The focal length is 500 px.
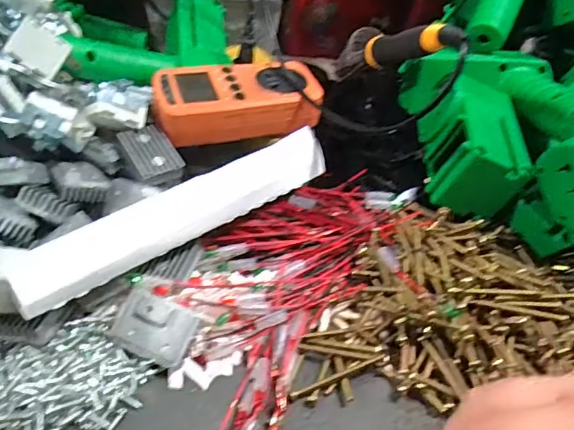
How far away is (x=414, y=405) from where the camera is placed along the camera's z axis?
10.96 inches

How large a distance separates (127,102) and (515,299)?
0.28m

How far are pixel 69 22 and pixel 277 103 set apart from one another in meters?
0.23

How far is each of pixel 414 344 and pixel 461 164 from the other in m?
0.12

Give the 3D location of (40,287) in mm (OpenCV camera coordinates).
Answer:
(-128, 38, 255)

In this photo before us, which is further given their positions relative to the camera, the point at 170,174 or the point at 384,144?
the point at 384,144

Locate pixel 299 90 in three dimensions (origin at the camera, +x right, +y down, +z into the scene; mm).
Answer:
(10, -97, 387)

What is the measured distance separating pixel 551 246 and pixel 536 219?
2.2 cm

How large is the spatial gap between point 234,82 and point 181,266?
0.525ft

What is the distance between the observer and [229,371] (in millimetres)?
288

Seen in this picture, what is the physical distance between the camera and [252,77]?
0.40 metres

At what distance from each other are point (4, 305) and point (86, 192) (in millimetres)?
94

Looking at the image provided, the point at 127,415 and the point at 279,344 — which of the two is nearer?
the point at 127,415

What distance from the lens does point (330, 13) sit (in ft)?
1.88

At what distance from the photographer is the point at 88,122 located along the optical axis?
1.093ft

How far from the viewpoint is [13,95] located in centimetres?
32.6

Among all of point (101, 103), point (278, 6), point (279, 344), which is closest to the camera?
point (279, 344)

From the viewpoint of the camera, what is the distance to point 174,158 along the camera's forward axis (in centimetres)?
35.6

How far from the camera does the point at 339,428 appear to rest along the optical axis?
271mm

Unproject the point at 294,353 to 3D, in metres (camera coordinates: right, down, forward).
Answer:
(0.004, 0.080, 0.288)

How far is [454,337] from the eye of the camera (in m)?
0.28

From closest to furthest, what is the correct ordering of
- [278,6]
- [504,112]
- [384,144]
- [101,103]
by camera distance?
1. [101,103]
2. [504,112]
3. [384,144]
4. [278,6]
